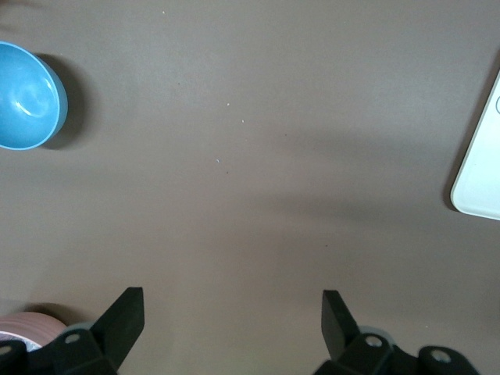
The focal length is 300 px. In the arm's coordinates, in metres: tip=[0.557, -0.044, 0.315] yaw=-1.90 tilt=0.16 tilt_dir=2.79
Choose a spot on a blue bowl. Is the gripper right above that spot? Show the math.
Blue bowl: at (33, 99)
Where the gripper would land: (246, 180)
Error right in the picture ≈ -0.302 m
Error up in the picture ≈ 0.129 m
Picture right, in the arm's axes = (cos(yaw), sin(yaw)) = (cos(-1.90), sin(-1.90)) = (-0.323, -0.946)
Picture up, in the arm's axes = (-sin(yaw), cos(yaw)) = (0.946, -0.323)
Move = error right × picture right + error up × picture up = -0.302 × (-0.323, -0.946) + 0.129 × (0.946, -0.323) = (0.220, 0.244) m
New position = tip + move = (0.557, -0.044) + (0.220, 0.244) = (0.777, 0.200) m
Length of the move = √(0.220² + 0.244²) = 0.329 m
Lined up (within 0.02 m)? 0.329 ≥ 0.02, so no
